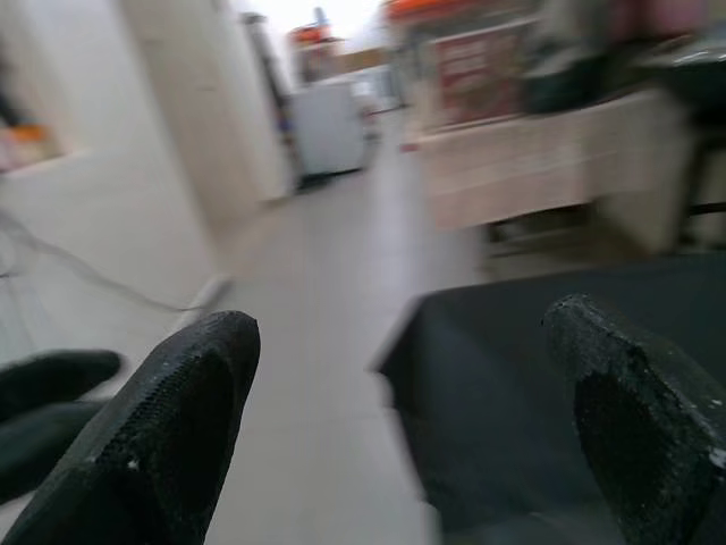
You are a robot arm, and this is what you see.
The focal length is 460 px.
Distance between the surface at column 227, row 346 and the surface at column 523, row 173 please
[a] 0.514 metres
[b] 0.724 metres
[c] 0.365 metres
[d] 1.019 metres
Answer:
[d]
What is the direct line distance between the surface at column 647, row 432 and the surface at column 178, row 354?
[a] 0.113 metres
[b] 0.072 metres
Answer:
[b]
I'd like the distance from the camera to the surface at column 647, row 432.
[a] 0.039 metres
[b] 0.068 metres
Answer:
[b]
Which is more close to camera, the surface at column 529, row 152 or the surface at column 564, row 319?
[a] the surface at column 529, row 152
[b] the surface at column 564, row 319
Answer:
[b]
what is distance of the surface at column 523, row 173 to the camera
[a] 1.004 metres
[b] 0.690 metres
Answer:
[a]
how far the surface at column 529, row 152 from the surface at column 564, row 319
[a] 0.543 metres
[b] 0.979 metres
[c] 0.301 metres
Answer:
[b]
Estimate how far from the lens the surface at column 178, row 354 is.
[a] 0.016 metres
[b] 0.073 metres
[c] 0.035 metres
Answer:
[b]
